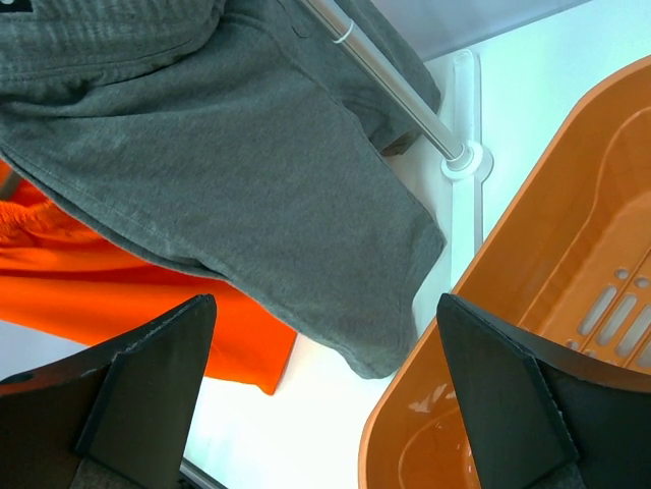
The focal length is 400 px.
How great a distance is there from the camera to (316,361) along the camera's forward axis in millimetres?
559

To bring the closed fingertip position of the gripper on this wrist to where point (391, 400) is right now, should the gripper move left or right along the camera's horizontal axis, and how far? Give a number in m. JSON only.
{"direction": "right", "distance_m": 0.047}

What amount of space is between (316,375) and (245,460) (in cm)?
17.3

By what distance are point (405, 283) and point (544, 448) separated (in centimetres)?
40.0

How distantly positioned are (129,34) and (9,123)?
87 millimetres

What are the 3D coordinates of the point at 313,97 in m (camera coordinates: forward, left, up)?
(0.406, 0.016, 0.155)

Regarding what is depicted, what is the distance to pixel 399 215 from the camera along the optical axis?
1.535 feet

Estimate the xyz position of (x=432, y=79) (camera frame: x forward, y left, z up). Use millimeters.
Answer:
(584, -152, 248)

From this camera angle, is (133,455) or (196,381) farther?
(196,381)

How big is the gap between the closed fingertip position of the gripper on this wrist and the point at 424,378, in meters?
0.188

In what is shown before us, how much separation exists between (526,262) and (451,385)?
11.7 centimetres

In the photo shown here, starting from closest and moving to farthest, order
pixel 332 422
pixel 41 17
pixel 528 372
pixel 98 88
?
pixel 528 372
pixel 41 17
pixel 98 88
pixel 332 422

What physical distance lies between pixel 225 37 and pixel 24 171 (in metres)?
0.183

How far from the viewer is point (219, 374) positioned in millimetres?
554

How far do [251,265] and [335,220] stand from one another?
11.8 cm

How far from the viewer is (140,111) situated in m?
0.272

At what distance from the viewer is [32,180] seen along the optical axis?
0.756ft

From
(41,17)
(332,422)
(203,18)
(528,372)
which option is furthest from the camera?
(332,422)

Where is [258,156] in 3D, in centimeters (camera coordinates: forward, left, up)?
(34.5, 6.1, 8.0)

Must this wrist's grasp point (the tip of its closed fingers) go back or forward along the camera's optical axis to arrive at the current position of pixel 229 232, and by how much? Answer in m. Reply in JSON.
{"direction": "forward", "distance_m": 0.160}

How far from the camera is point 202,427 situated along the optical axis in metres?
0.668

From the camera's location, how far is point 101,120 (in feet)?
0.822

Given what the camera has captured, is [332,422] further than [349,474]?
Yes

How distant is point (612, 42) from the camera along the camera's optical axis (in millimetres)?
449

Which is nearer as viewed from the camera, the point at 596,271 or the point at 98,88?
the point at 98,88

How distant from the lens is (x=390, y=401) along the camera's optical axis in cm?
28.9

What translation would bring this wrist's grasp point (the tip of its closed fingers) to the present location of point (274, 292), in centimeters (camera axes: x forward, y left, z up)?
(18.4, 4.5, -1.7)
